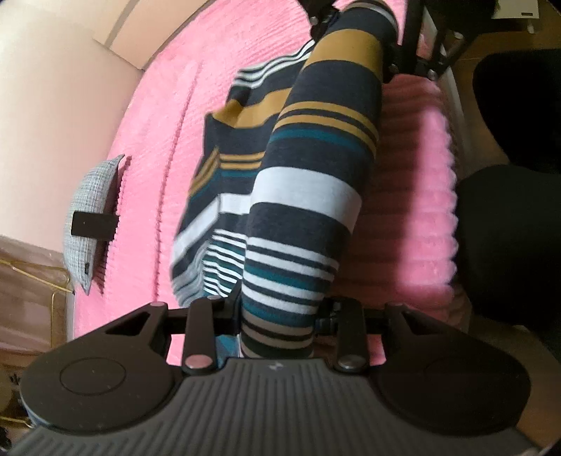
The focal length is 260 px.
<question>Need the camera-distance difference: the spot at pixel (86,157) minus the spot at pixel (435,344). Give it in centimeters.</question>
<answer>105 cm.</answer>
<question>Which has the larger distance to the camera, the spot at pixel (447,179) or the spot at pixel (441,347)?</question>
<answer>The spot at pixel (447,179).</answer>
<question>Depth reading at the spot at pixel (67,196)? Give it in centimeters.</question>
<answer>105 cm.</answer>
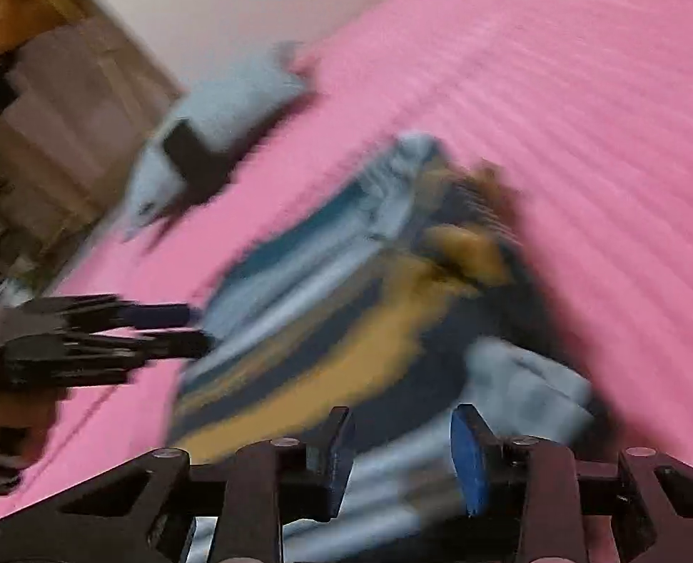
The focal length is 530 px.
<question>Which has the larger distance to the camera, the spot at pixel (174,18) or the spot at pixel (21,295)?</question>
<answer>The spot at pixel (21,295).</answer>
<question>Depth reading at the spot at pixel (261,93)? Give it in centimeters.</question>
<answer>88 cm.</answer>
